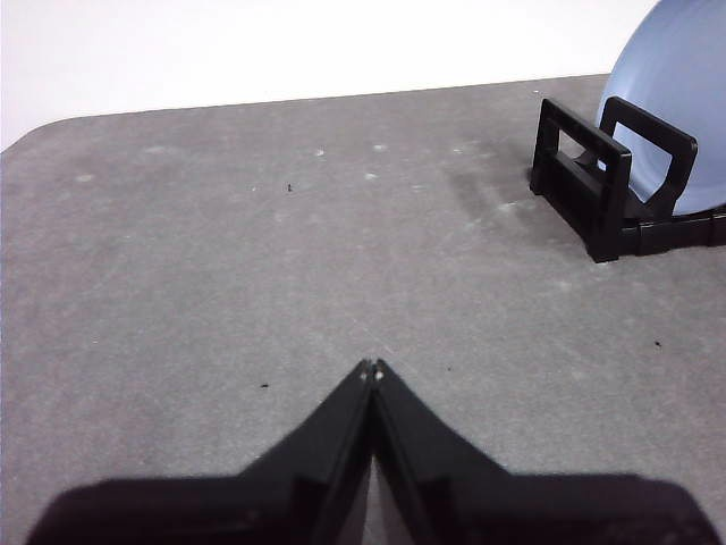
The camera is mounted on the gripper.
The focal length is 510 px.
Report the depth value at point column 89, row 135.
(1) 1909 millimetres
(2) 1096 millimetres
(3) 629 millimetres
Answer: (3) 629 millimetres
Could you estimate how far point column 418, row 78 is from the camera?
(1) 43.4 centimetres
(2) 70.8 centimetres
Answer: (2) 70.8 centimetres
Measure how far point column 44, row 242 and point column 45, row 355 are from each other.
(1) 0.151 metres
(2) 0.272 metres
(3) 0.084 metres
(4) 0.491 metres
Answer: (1) 0.151 metres
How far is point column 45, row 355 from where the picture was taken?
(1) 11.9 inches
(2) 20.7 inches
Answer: (1) 11.9 inches
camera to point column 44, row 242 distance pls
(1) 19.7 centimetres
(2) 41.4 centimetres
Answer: (2) 41.4 centimetres
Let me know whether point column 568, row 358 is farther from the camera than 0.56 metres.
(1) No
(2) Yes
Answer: (1) No
